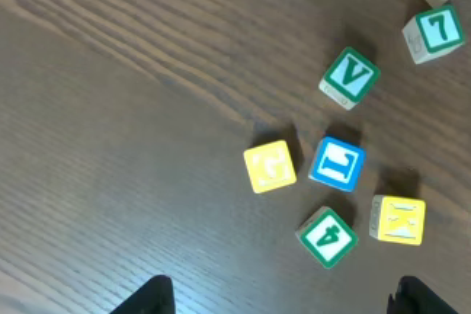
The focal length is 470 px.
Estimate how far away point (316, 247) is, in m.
0.318
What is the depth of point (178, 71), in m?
0.356
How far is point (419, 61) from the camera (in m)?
0.356
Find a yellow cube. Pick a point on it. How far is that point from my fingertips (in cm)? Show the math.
Where the fingertips would meet: at (274, 304), depth ≈ 9.5 cm
Yellow cube: at (268, 159), depth ≈ 32.2 cm
Ahead = object depth − fingertip depth = 32.2 − 9.5 = 22.7 cm
Right of the fingertips ≈ -0.7 cm
Down from the fingertips ≈ -1.9 cm
Straight-line distance = √(ahead² + right² + down²) = √(22.7² + (-0.7)² + (-1.9)²) = 22.8 cm
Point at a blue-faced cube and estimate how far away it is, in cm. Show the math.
Pixel: (339, 157)
Edges: (316, 156), (359, 172)
Size in the image = √((359 − 316)² + (172 − 156)²) = 46 px
Physical size ≈ 3.1 cm
Depth = focal length × physical size / size in the image = 470 × 3.1 / 46 = 31.7 cm
